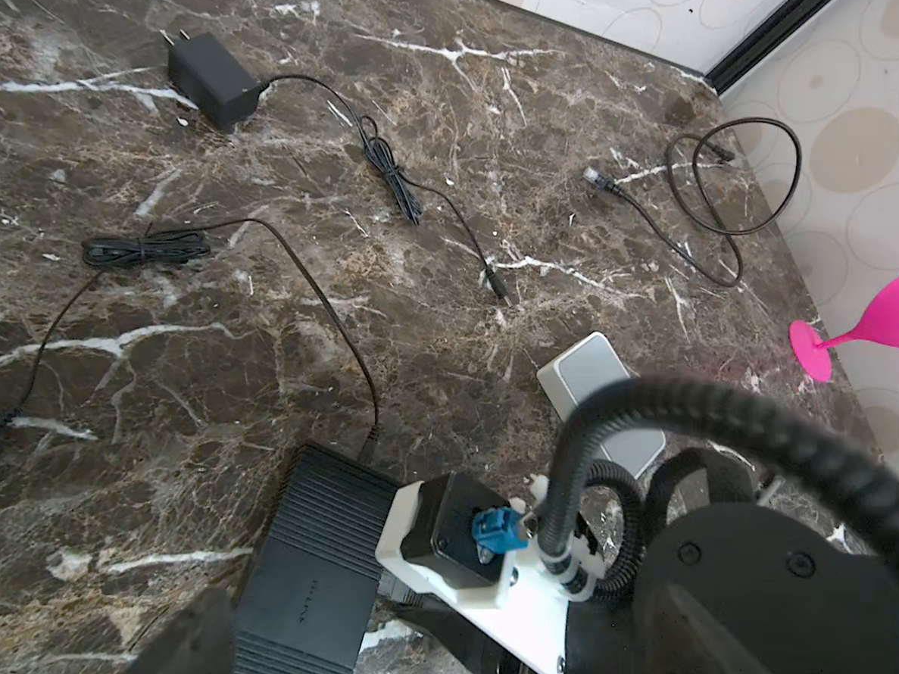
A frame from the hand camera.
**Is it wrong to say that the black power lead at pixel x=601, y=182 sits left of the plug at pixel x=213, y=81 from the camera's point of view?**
yes

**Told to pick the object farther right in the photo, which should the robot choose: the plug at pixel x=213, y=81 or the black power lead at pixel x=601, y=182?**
the black power lead

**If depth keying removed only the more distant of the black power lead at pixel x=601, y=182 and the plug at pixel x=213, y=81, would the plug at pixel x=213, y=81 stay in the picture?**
yes

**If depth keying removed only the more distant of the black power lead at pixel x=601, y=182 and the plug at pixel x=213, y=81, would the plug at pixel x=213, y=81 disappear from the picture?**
no

